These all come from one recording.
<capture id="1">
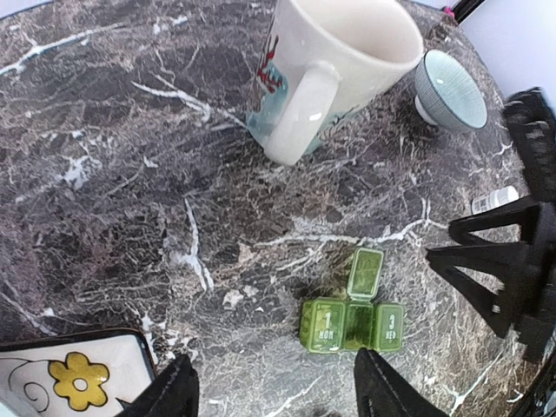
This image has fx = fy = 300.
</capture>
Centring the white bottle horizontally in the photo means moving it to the left.
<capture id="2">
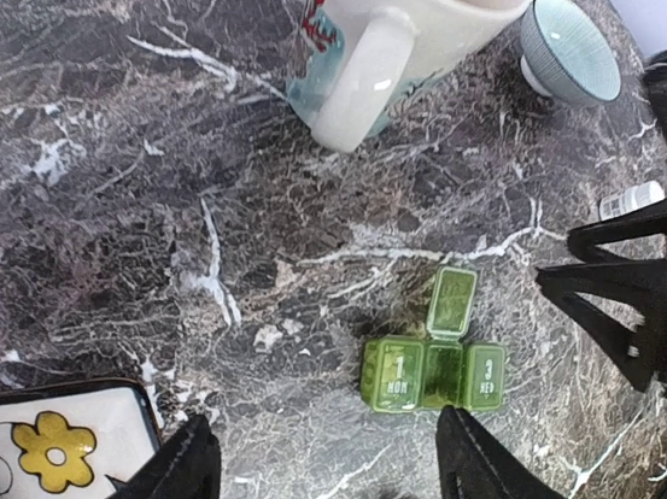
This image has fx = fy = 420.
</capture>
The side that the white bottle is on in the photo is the right.
